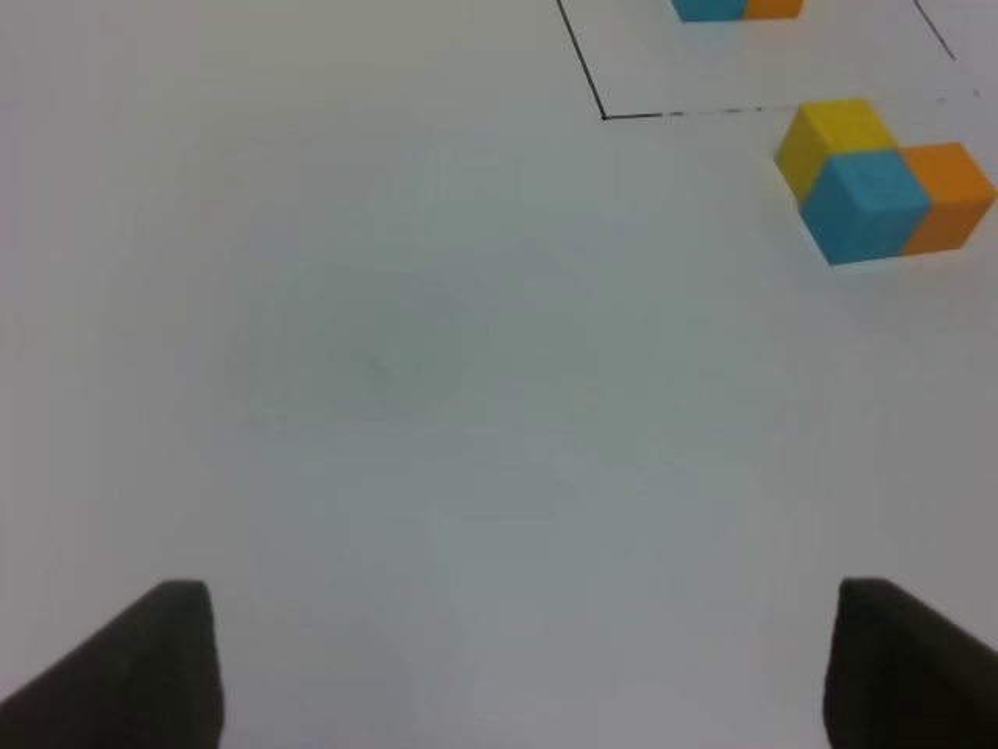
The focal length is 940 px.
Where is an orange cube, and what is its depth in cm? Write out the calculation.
Position in the image: (947, 172)
Opposite edges: (948, 144), (950, 248)
Apparent size = √((950 - 948)² + (248 - 144)²) = 104 px
Real size ≈ 5.2 cm
Distance = focal length · real size / apparent size = 940 · 5.2 / 104 = 47.0 cm
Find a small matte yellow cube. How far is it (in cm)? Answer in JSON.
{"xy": [827, 128], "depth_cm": 48.5}
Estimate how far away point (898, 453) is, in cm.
41.8
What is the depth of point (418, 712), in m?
0.329
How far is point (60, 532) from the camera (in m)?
0.352
